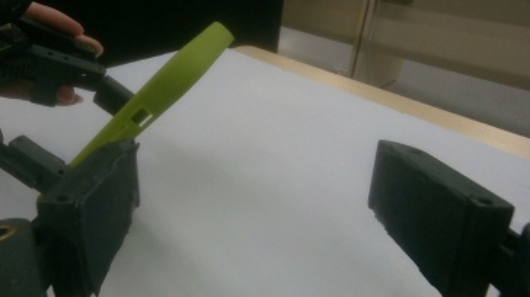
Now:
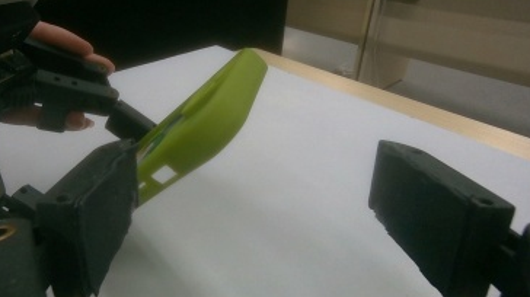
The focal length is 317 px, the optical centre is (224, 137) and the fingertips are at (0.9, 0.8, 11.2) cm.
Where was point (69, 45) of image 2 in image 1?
[61, 25]
